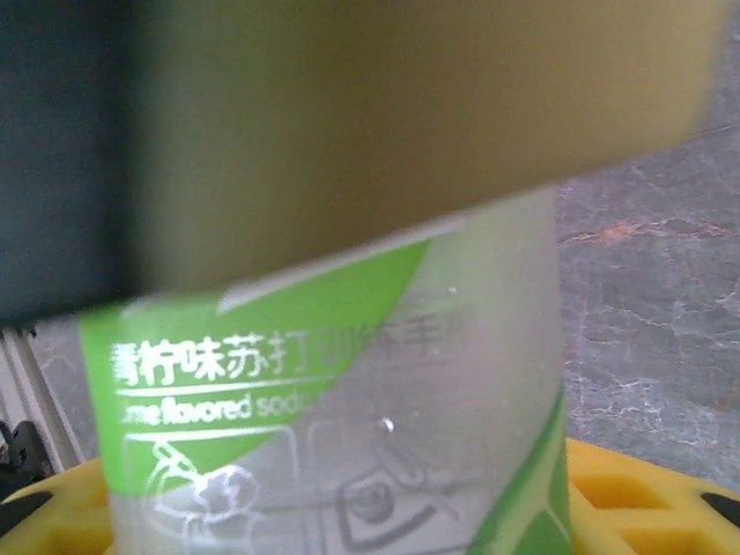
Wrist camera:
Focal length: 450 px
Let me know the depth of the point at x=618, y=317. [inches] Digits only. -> 9.3
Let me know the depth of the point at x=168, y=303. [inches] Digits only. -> 1.9
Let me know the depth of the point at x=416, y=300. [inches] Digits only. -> 2.0
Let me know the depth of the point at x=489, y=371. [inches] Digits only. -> 2.1
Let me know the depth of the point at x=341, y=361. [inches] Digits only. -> 1.9
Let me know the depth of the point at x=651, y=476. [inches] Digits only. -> 2.6
